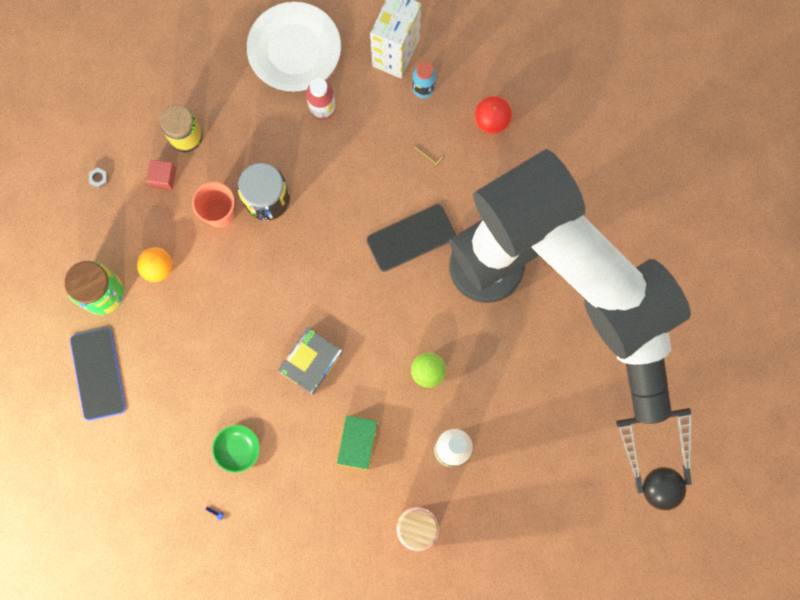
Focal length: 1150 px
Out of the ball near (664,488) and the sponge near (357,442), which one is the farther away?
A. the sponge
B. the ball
A
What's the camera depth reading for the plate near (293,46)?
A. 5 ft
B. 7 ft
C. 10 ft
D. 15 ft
B
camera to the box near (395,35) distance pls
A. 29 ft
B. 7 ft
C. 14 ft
B
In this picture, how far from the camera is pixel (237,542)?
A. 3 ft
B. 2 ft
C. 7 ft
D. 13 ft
C
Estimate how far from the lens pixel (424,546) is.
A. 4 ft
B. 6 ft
B
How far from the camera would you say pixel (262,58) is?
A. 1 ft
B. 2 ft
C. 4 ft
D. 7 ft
D
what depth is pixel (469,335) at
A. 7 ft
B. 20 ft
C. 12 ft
A
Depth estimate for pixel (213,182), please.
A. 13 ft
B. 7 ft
B
